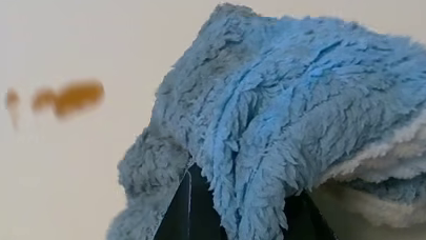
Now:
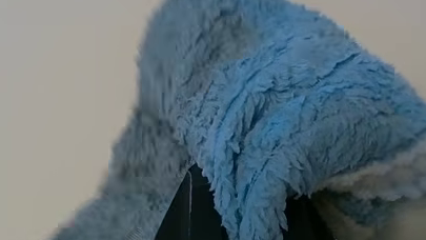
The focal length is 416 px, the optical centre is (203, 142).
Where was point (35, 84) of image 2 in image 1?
hidden
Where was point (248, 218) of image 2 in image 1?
moved
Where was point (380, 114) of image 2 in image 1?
moved
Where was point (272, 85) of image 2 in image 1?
moved
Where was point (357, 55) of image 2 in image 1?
moved
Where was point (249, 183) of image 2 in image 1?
moved
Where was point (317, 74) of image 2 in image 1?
moved
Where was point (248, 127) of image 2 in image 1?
moved
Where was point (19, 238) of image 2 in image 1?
out of view
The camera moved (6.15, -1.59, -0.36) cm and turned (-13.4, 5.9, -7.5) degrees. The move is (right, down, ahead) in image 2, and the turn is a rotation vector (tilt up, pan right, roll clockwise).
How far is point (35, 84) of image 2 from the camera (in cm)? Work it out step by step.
In image 1: hidden, so can't triangulate
Estimated depth ≈ 18.8 cm
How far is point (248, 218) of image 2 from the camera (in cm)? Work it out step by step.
In image 1: it moved, so can't triangulate
Estimated depth ≈ 8.8 cm
